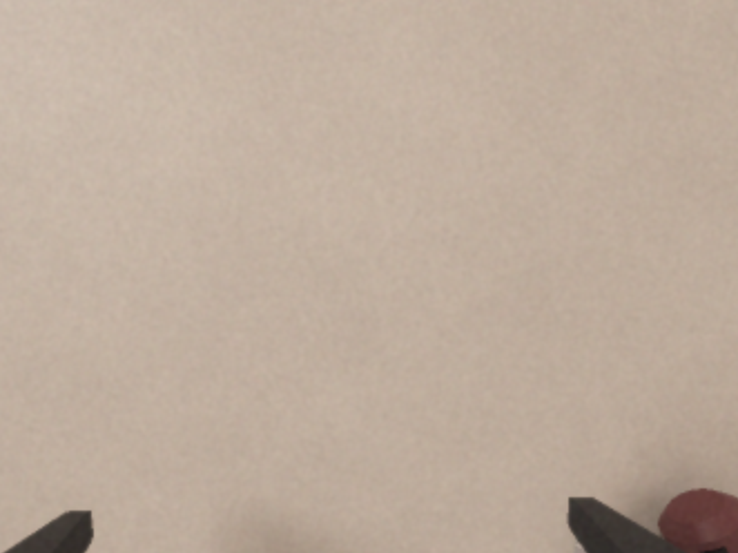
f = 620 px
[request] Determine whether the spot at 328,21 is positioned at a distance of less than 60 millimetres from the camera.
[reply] no
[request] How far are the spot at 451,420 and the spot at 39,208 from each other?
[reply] approximately 104 millimetres
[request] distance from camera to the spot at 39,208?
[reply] approximately 135 millimetres
